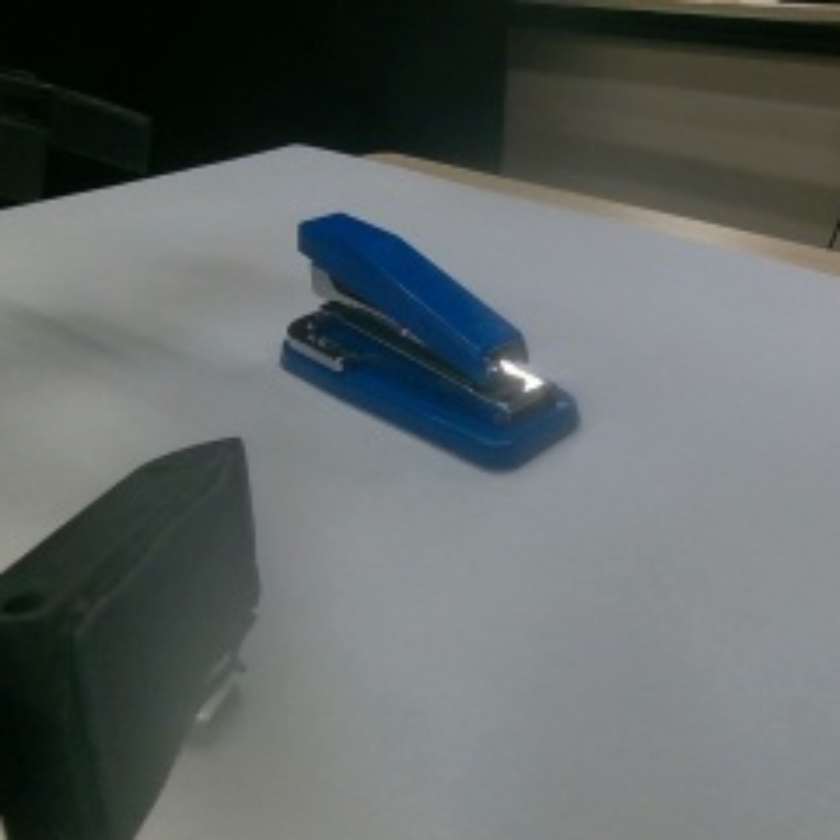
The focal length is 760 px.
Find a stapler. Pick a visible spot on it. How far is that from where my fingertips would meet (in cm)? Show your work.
Where the fingertips would meet: pixel (584, 463), depth ≈ 11.2 cm
Stapler: pixel (404, 344), depth ≈ 29.5 cm
Forward = object depth − fingertip depth = 29.5 − 11.2 = 18.3 cm
Right of the fingertips ≈ -5.5 cm
Down from the fingertips ≈ -3.5 cm
Distance = √(forward² + right² + down²) = √(18.3² + (-5.5)² + (-3.5)²) = 19.4 cm
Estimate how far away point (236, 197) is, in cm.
54.6
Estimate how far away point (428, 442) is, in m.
0.28
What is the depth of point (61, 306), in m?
0.38
